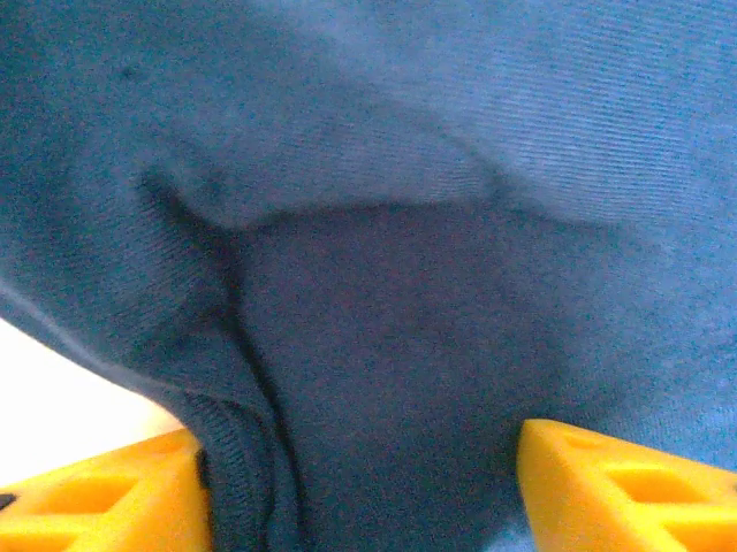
How far off is point (76, 183) from whoever took this picture (mm)? A rough figure will do. About 71 millimeters
Please compute the straight-line distance between point (268, 353) and point (597, 369). [mm] A rough figure will do. About 66 millimeters
Measure the straight-line distance from point (76, 183) to point (630, 121). [mm] A rough figure will do. About 91 millimeters
From the camera, how far is point (630, 121) (mm)? A rough figure will do. About 76 millimeters
How far does point (401, 375) sit from point (230, 449) (mm)? A rough figure will do. About 34 millimeters
How far off is point (493, 423) from whoever took this picture (mm)? A rough figure will do. About 91 millimeters
